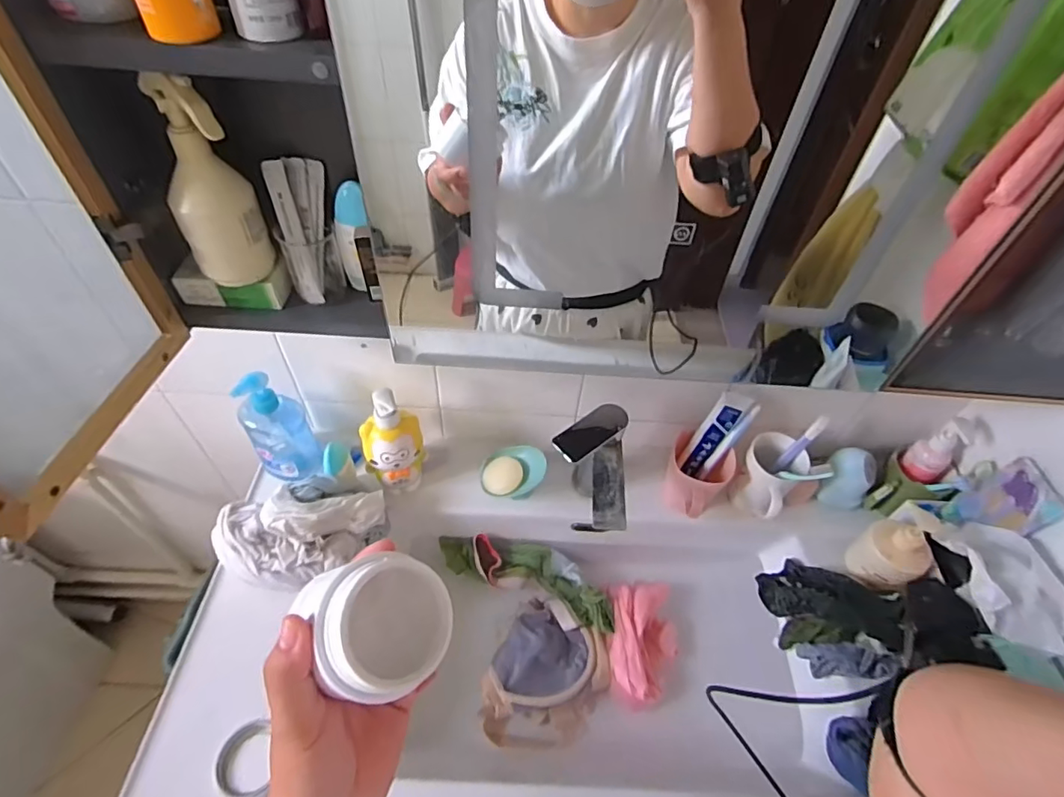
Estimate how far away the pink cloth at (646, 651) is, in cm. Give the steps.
Edges: (642, 583), (642, 705)
Physical size ≈ 16.9 cm
Size in the image = 705 - 583 = 122 px
Focal length ≈ 540 px
Depth = focal length × physical size / size in the image = 540 × 16.9 / 122 = 74.8 cm
